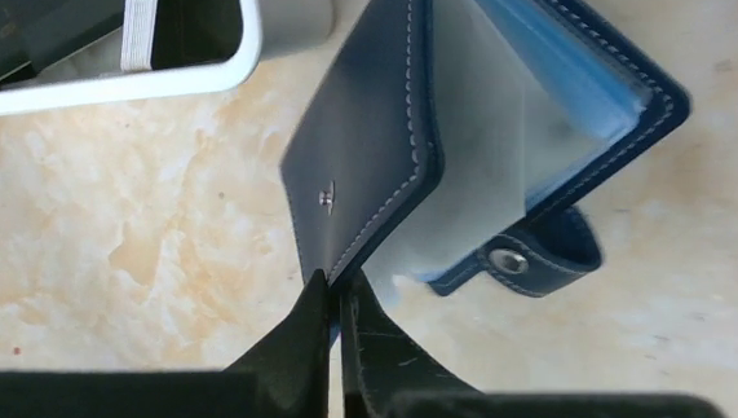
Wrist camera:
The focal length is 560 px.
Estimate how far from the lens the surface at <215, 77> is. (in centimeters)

14.2 cm

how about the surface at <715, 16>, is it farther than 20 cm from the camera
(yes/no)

no

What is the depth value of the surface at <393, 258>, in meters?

0.167 m

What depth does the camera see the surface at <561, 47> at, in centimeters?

13.1 cm

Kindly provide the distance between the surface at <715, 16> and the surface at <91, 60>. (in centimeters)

21.1 cm

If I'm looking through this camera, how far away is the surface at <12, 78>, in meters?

0.216 m

